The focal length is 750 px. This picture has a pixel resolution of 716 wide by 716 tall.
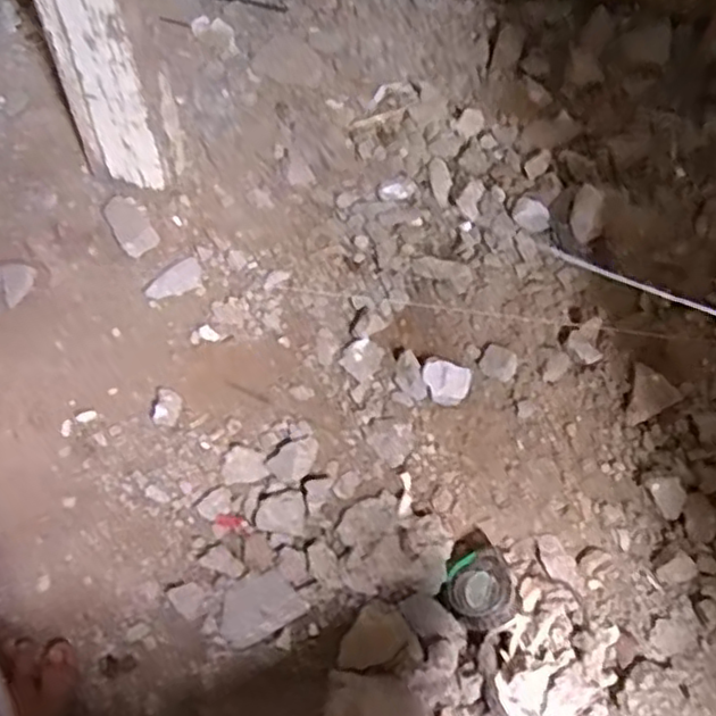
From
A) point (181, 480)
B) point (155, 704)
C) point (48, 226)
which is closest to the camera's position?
point (155, 704)

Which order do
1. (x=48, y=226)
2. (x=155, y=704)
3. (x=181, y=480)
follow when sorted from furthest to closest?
(x=48, y=226) > (x=181, y=480) > (x=155, y=704)

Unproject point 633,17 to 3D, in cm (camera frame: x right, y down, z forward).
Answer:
(38.1, -47.0, 103.2)

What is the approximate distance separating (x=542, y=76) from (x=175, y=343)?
60.8cm

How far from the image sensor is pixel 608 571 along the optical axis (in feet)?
2.572

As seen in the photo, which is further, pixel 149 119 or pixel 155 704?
pixel 149 119

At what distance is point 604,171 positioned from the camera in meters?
0.929

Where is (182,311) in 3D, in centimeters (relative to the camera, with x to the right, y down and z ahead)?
(-20.9, -5.5, 89.1)

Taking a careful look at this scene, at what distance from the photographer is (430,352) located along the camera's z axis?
868mm

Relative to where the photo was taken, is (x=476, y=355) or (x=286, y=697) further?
(x=476, y=355)

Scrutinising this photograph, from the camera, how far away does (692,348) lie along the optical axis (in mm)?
879

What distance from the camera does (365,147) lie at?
973 millimetres

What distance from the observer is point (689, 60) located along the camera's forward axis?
3.336 feet

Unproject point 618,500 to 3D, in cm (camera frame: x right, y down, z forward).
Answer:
(28.3, 15.5, 80.9)

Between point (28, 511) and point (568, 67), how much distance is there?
88.2 cm

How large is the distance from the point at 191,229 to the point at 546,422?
0.488 m

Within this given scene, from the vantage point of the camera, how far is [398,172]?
95.8cm

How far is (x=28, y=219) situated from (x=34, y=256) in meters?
0.062

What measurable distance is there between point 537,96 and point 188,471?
66.3 cm

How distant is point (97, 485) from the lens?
821 millimetres

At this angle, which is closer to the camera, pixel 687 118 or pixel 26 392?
pixel 26 392

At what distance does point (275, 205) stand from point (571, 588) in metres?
0.578

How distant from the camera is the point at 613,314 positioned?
0.895m
